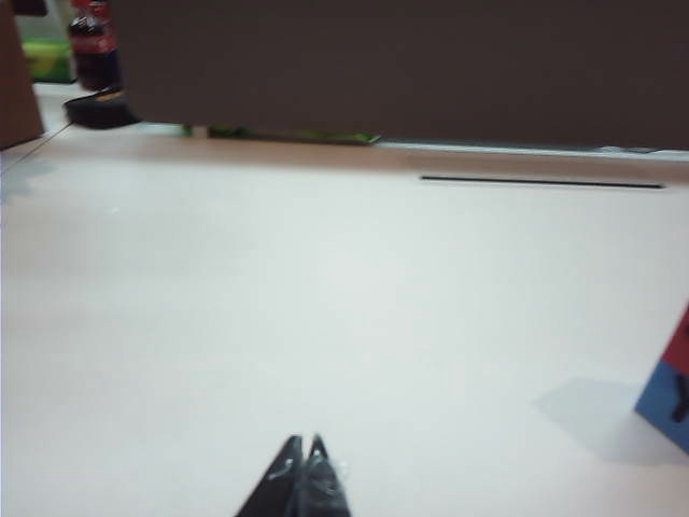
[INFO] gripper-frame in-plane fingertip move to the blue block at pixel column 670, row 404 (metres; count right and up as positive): [0.205, -0.148]
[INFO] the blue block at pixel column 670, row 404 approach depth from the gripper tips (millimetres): 161
